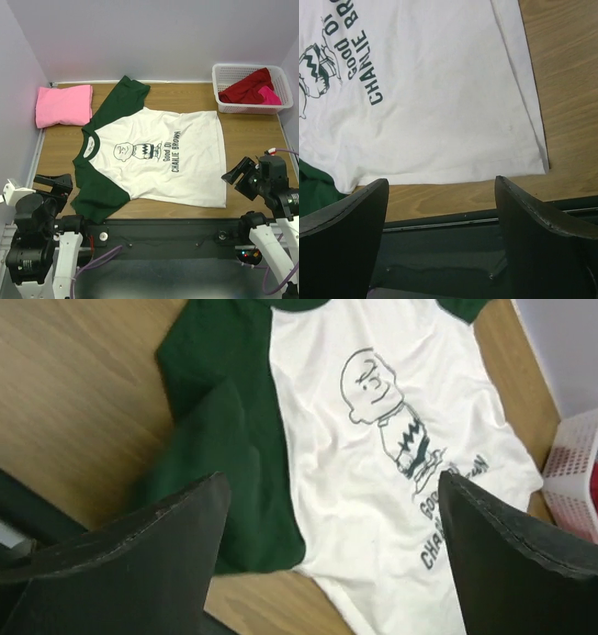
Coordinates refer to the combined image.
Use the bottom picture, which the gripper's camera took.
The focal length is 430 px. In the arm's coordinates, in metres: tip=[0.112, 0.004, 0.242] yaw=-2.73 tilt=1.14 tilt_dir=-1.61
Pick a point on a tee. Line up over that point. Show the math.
Tee: pixel (379, 430)
Spot straight below the gripper: (332, 481)
Gap right in the image ≈ 0.281 m
Gap up in the image ≈ 0.048 m
Image right, in the arm's axes = (cos(yaw), sin(yaw)) = (cos(-2.73), sin(-2.73)) = (-0.916, -0.400)
Image up, in the arm's axes = (-sin(yaw), cos(yaw)) = (0.400, -0.916)
Move = gap right · image right + gap up · image up = 0.281 · (-0.916, -0.400) + 0.048 · (0.400, -0.916) = (-0.238, -0.156) m
Goal = tip + move = (0.112, 0.004) + (-0.238, -0.156) = (-0.126, -0.152) m
Length of the move = √((-0.238)² + (-0.156)²) = 0.285 m
Already lined up (within 0.02 m)? 0.285 ≥ 0.02, so no
